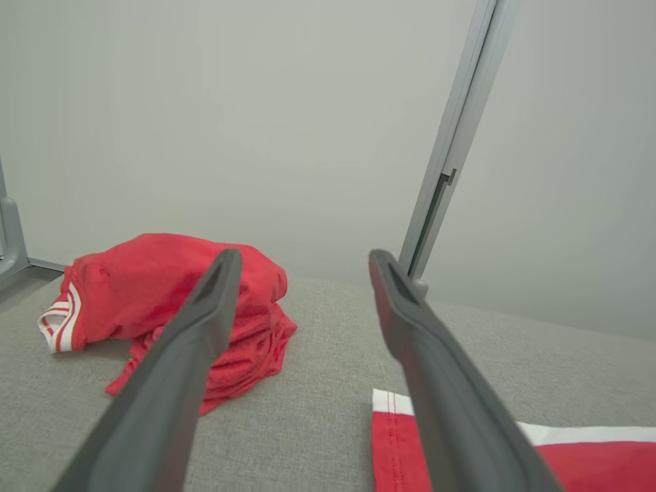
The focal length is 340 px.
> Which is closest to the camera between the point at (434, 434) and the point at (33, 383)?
The point at (434, 434) is closer.
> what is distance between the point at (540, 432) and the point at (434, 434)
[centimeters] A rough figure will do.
It's about 29 cm.
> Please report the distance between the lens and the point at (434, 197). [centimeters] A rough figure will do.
About 72 cm.
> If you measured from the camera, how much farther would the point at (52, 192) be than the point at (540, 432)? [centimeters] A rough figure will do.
The point at (52, 192) sits 49 cm further back.
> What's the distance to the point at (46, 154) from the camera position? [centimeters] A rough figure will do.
That's 73 cm.
